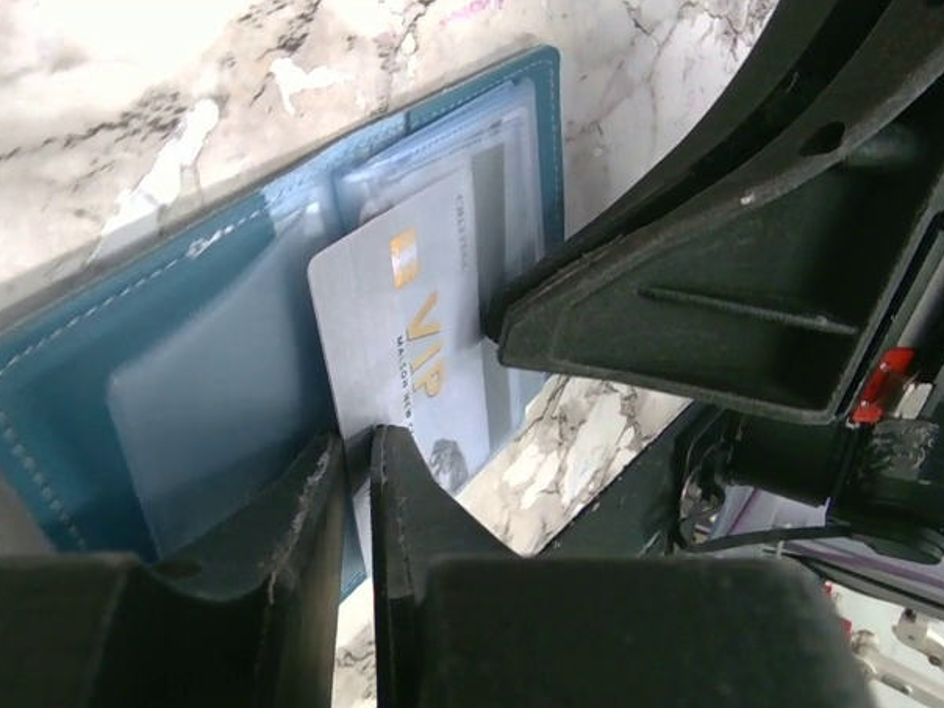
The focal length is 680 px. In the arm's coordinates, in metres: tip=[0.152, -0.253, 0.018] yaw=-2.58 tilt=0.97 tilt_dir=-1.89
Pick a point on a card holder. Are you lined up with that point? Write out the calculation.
Card holder: pixel (118, 379)
Where the gripper would land if lowered vertically: (346, 434)
Error right in the picture ~ -0.050 m
Error up in the picture ~ 0.026 m
Picture right, in the arm's axes = (cos(yaw), sin(yaw)) = (cos(-2.58), sin(-2.58)) = (-0.846, -0.533)
Picture up, in the arm's axes = (-sin(yaw), cos(yaw)) = (0.533, -0.846)
Move = error right * picture right + error up * picture up = -0.050 * (-0.846, -0.533) + 0.026 * (0.533, -0.846) = (0.056, 0.005) m
New position = tip + move = (0.152, -0.253) + (0.056, 0.005) = (0.208, -0.248) m
Distance to move = sqrt(0.056**2 + 0.005**2) = 0.056 m
Lined up (within 0.02 m)? 0.056 >= 0.02, so no
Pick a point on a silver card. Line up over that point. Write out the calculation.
Silver card: pixel (413, 332)
Where the gripper would land if lowered vertically: (346, 434)
Error right in the picture ~ 0.019 m
Error up in the picture ~ 0.020 m
Picture right, in the arm's axes = (cos(yaw), sin(yaw)) = (cos(-2.58), sin(-2.58)) = (-0.846, -0.533)
Picture up, in the arm's axes = (-sin(yaw), cos(yaw)) = (0.533, -0.846)
Move = error right * picture right + error up * picture up = 0.019 * (-0.846, -0.533) + 0.020 * (0.533, -0.846) = (-0.005, -0.027) m
New position = tip + move = (0.152, -0.253) + (-0.005, -0.027) = (0.147, -0.280) m
Distance to move = sqrt((-0.005)**2 + (-0.027)**2) = 0.027 m
Lined up before the move (within 0.02 m)? 0.027 >= 0.02, so no
